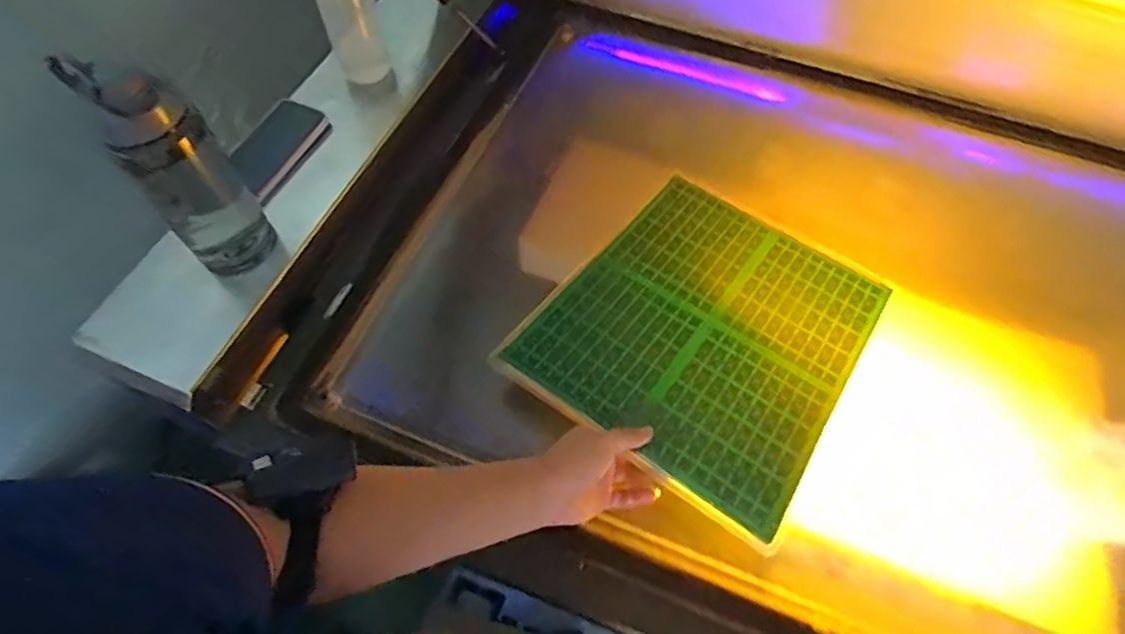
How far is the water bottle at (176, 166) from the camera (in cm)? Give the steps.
Edge pixels: (71, 56), (226, 278)
Real span ≈ 27.1 cm
Span in pixels = √((226 - 71)² + (278 - 56)²) = 271 px
Focal length ≈ 610 px
Depth = focal length × real span / span in pixels = 610 × 27.1 / 271 = 61.0 cm
